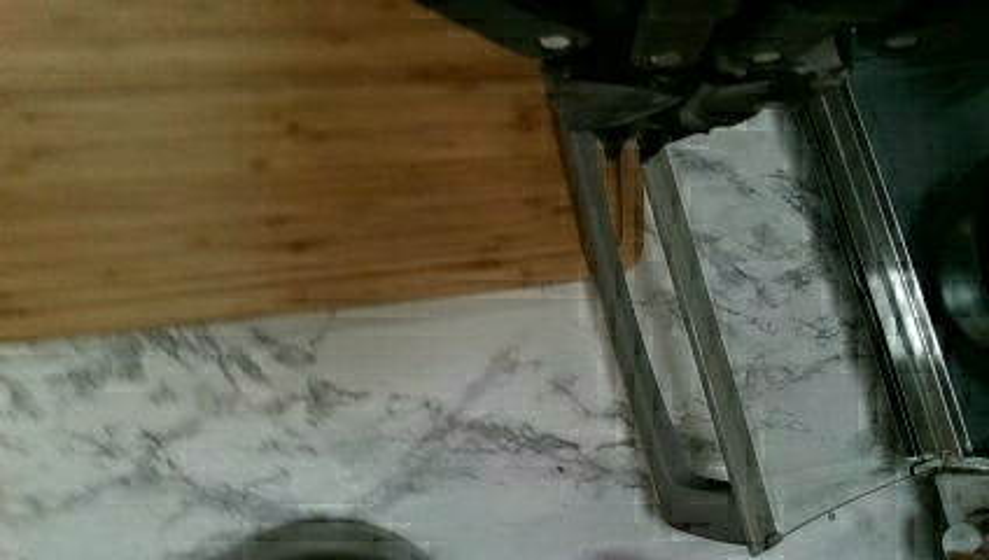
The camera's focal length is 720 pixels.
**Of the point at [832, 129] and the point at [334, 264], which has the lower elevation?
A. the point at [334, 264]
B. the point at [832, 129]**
A

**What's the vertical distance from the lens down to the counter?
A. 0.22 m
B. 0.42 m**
B

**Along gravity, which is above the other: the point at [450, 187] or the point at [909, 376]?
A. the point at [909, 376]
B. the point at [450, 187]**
A

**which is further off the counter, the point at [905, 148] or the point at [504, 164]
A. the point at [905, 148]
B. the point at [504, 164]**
A

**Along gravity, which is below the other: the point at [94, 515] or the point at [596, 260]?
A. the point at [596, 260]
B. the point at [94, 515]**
B

